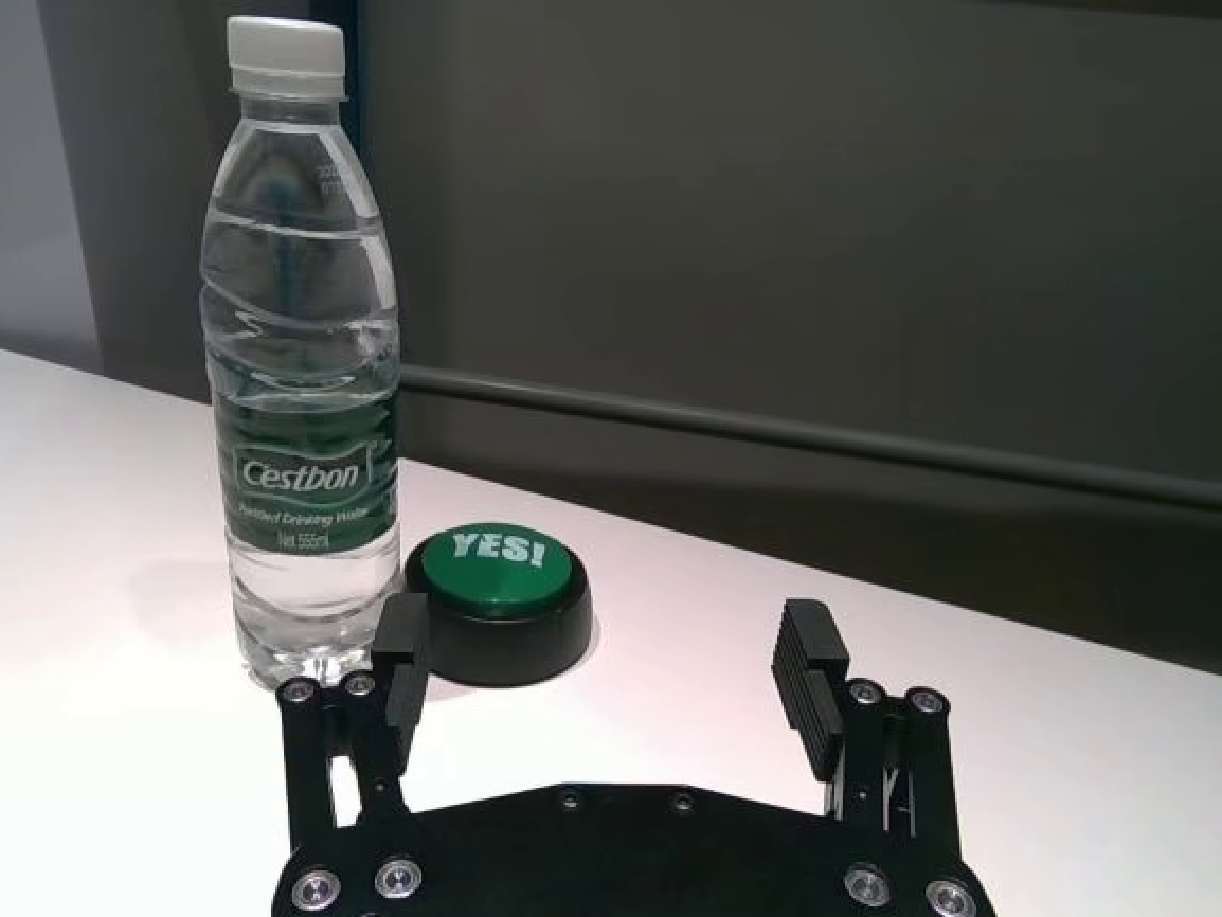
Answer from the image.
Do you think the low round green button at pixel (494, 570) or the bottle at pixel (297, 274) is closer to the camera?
The bottle
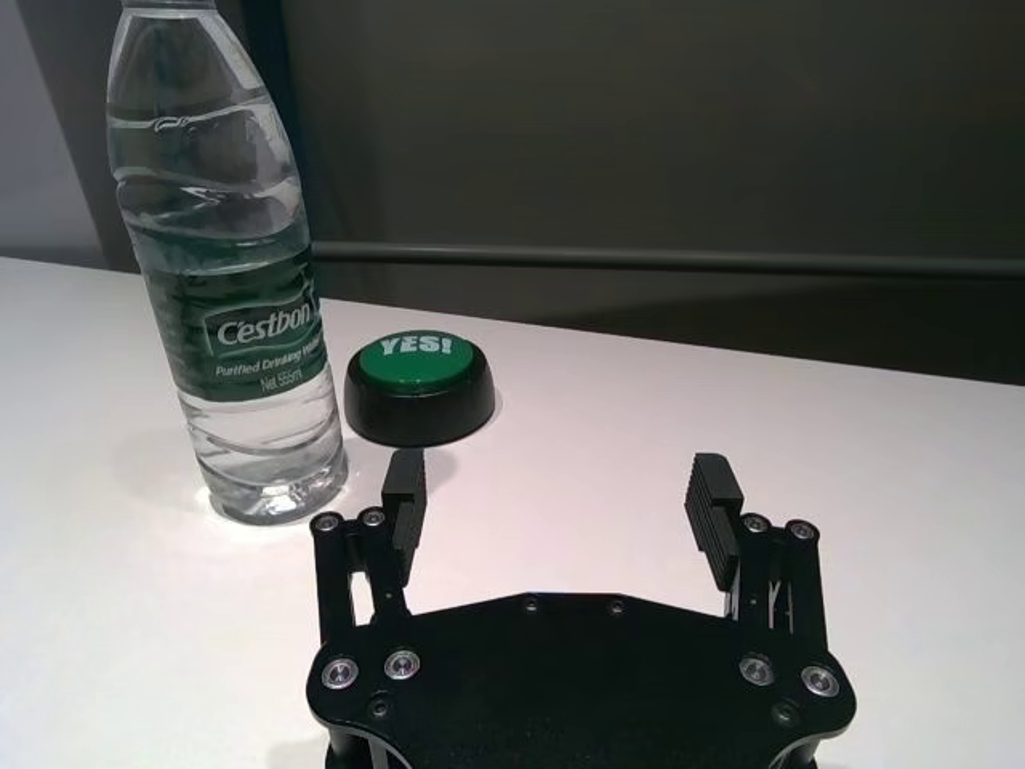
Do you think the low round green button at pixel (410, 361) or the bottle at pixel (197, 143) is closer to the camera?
The bottle
